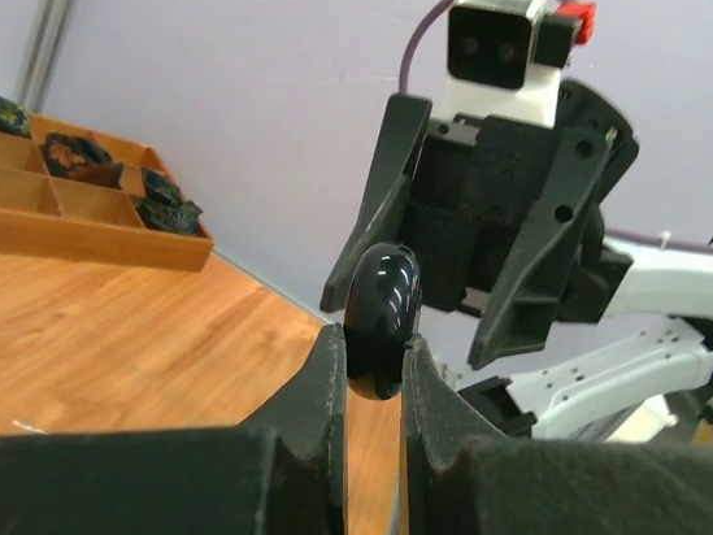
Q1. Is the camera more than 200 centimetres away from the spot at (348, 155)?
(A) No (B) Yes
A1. (A)

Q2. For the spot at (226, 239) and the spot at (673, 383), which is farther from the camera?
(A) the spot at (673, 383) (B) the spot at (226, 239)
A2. (B)

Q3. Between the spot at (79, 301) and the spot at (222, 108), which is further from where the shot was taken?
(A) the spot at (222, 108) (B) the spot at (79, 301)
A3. (A)

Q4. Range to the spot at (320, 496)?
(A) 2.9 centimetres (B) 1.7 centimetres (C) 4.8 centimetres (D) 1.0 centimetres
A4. (C)

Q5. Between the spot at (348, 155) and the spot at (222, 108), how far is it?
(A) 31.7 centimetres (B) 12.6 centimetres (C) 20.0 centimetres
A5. (C)

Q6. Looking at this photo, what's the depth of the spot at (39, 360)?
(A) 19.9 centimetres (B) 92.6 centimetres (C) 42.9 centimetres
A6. (C)

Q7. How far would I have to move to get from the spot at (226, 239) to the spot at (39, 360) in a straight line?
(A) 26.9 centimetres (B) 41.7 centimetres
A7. (B)

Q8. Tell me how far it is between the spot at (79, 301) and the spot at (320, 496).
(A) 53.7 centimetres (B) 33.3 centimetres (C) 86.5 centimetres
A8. (A)

